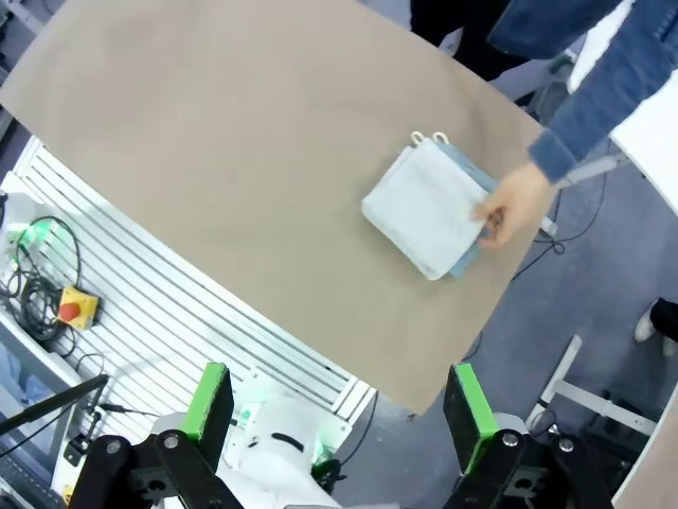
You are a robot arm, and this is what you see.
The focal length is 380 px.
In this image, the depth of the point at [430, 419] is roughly 1.56 meters.
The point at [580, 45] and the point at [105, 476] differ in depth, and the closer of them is the point at [105, 476].
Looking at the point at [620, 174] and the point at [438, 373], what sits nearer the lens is the point at [438, 373].
